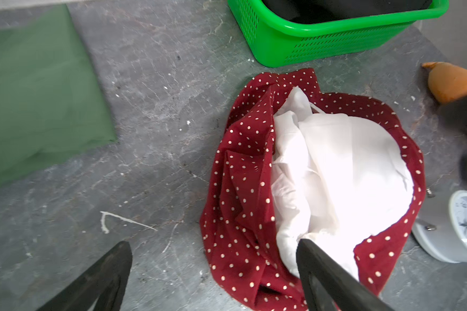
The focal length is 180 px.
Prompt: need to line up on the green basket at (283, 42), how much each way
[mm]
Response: Correction is 102 mm right and 104 mm up.

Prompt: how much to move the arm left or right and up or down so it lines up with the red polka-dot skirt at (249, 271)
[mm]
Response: Roughly 33 mm right and 82 mm down.

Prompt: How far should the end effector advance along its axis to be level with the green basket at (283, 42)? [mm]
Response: Around 246 mm to go.

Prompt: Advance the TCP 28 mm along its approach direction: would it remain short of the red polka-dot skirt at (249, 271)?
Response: yes

